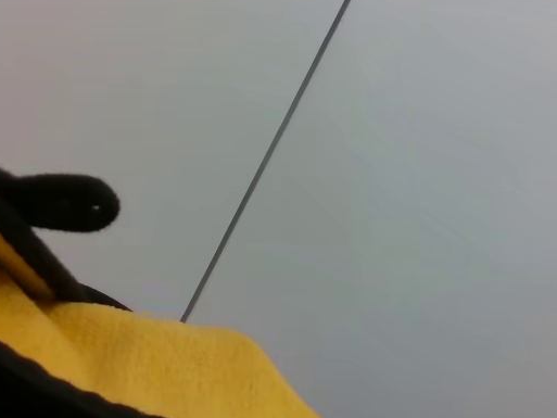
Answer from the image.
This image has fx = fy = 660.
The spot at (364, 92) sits 18.3 in from the camera.
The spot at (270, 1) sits 16.7 in from the camera.
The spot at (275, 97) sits 16.9 in from the camera.
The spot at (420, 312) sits 20.1 in from the camera.
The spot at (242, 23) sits 16.3 in from the camera.
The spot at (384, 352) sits 19.6 in from the camera.
